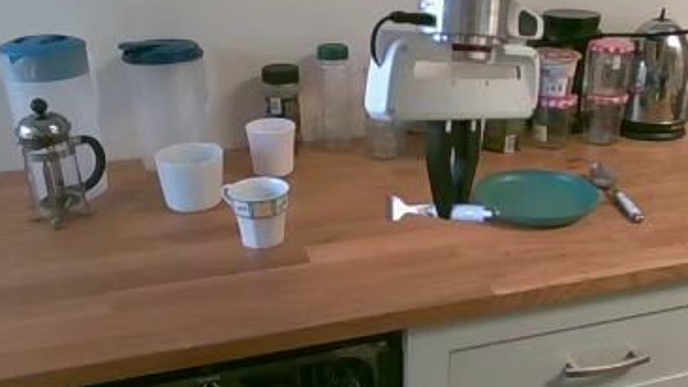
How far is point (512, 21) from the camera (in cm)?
71.1
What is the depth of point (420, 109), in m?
0.689
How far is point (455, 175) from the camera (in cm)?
74.1
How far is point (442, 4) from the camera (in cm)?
68.2
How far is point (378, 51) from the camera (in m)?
0.668
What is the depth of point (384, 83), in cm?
66.6
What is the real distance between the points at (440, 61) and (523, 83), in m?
0.112
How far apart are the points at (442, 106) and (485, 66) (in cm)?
6.7
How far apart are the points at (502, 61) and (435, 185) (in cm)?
13.9
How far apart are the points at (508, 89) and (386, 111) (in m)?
0.152
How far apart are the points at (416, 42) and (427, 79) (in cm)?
3.6
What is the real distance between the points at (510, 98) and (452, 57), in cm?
8.9
